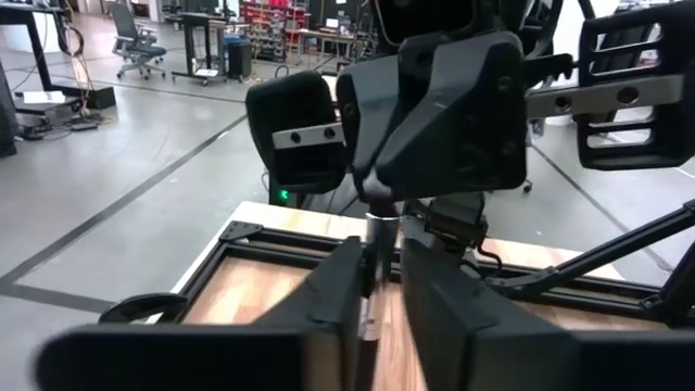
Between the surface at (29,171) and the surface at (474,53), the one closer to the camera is the surface at (474,53).
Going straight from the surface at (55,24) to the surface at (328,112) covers 4741 millimeters.
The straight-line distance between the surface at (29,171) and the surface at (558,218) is 3885 millimeters.
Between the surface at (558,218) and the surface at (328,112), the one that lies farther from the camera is the surface at (558,218).
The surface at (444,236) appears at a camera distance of 541 millimeters.
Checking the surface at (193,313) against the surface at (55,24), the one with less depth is the surface at (193,313).
